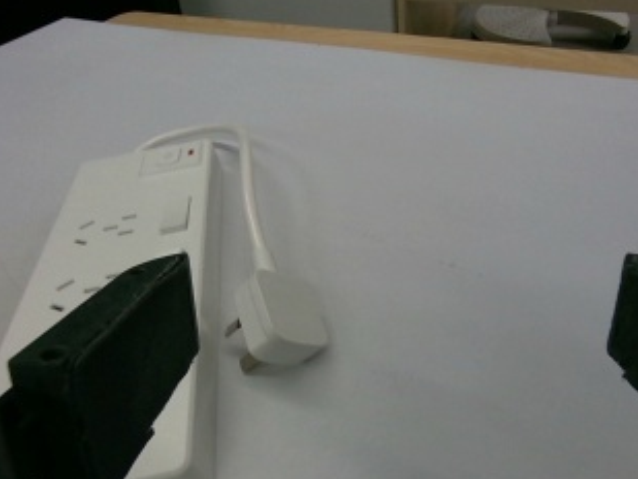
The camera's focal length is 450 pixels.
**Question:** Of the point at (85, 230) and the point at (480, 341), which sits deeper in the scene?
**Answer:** The point at (85, 230).

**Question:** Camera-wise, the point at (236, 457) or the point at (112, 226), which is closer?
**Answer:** The point at (236, 457).

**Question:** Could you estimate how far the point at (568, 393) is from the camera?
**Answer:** 0.17 m.

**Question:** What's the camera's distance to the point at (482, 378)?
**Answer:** 0.18 m.

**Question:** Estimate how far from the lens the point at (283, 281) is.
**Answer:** 0.20 m.

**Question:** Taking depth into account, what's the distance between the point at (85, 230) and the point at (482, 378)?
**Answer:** 0.21 m.

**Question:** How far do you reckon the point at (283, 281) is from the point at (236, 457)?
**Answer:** 0.07 m.

